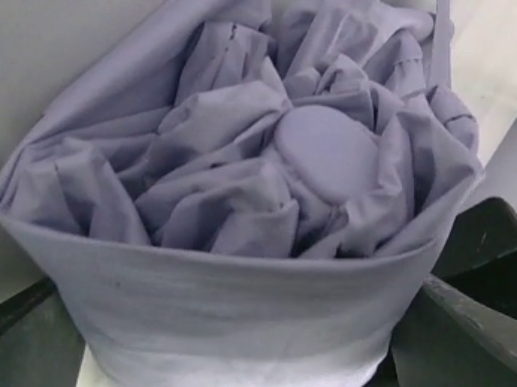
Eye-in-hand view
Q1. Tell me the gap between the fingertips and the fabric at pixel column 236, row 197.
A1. 4.7cm

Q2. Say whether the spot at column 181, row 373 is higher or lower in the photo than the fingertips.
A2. lower

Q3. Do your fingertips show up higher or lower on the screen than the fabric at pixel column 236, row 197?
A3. lower

